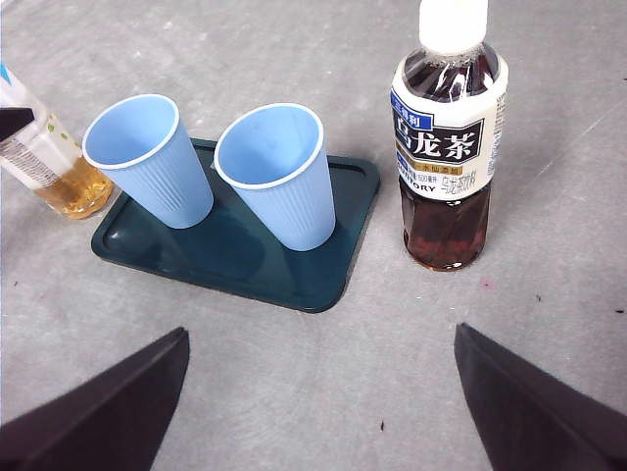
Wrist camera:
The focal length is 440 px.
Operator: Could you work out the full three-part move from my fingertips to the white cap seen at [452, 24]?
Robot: 5.9cm right, 8.8cm up and 11.9cm forward
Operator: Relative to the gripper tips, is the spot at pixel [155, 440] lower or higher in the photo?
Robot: lower
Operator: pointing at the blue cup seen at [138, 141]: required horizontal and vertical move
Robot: 16.7cm left and 0.4cm up
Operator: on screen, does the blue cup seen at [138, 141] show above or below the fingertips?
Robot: above
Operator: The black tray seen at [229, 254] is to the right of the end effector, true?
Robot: no
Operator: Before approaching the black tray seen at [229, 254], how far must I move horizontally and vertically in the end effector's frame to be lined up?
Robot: 8.5cm left and 9.3cm down
